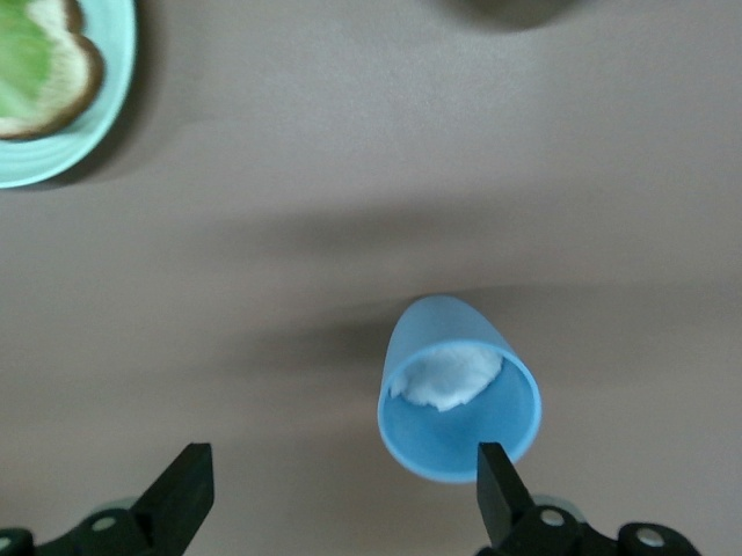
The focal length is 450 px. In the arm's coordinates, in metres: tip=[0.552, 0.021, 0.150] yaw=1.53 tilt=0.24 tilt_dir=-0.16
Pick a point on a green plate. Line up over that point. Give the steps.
Green plate: at (31, 161)
Where the gripper would land: (365, 300)
Offset right in the image ~ -0.203 m
Offset up in the image ~ 0.098 m
Image right, in the arm's axes = (cos(yaw), sin(yaw)) = (cos(1.53), sin(1.53)) = (0.041, 0.999)
Image up, in the arm's axes = (-sin(yaw), cos(yaw)) = (-0.999, 0.041)
Move = offset right * image right + offset up * image up = -0.203 * (0.041, 0.999) + 0.098 * (-0.999, 0.041) = (-0.106, -0.199) m
Target = tip + move = (0.552, 0.021) + (-0.106, -0.199) = (0.446, -0.178) m
Distance to move = sqrt((-0.106)**2 + (-0.199)**2) = 0.225 m
Lined up before the move (within 0.02 m)? 0.225 >= 0.02, so no
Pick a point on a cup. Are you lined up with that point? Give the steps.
Cup: at (438, 330)
Where the gripper would land: (365, 300)
Offset right in the image ~ 0.043 m
Offset up in the image ~ 0.010 m, after correcting for the viewing angle (in raw pixels, the point is below the landing spot)
Image right, in the arm's axes = (cos(yaw), sin(yaw)) = (cos(1.53), sin(1.53)) = (0.041, 0.999)
Image up, in the arm's axes = (-sin(yaw), cos(yaw)) = (-0.999, 0.041)
Move = offset right * image right + offset up * image up = 0.043 * (0.041, 0.999) + 0.010 * (-0.999, 0.041) = (-0.008, 0.043) m
Target = tip + move = (0.552, 0.021) + (-0.008, 0.043) = (0.544, 0.064) m
Distance to move = sqrt((-0.008)**2 + 0.043**2) = 0.044 m
Lined up (within 0.02 m)? 0.044 >= 0.02, so no
